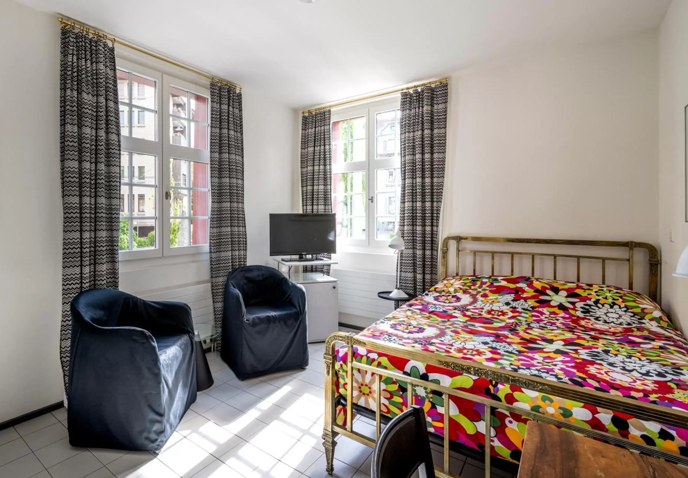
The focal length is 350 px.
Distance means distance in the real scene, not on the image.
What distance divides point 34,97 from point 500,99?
11.9 feet

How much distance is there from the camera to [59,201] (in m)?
2.34

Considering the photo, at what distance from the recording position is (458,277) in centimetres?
316

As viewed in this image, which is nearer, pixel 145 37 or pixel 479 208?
pixel 145 37

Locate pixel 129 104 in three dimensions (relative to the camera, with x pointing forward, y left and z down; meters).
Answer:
(2.75, 1.77, -1.11)

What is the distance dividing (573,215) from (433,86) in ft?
5.67

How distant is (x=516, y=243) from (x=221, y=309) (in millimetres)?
2801

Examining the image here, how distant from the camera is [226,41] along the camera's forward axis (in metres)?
2.69

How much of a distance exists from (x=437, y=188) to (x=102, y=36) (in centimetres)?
304

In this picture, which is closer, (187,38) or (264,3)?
(264,3)

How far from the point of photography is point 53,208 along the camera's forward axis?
7.57ft

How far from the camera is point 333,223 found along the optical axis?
3.94 meters

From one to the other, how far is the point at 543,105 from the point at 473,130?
1.90 ft

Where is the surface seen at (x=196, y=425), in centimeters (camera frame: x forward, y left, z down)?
(221, 95, 120)

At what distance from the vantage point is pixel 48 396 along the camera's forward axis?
91.0 inches

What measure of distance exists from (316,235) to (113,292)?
2.05 metres

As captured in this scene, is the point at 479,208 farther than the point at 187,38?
Yes

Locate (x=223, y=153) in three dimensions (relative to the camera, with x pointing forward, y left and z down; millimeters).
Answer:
(3327, 1182, -837)

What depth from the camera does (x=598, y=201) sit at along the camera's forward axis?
9.30 feet

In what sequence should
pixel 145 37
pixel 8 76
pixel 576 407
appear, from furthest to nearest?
pixel 145 37 → pixel 8 76 → pixel 576 407

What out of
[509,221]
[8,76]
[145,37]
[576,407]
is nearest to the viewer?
[576,407]

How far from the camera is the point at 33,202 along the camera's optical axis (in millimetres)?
2212

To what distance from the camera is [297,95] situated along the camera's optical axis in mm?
3914
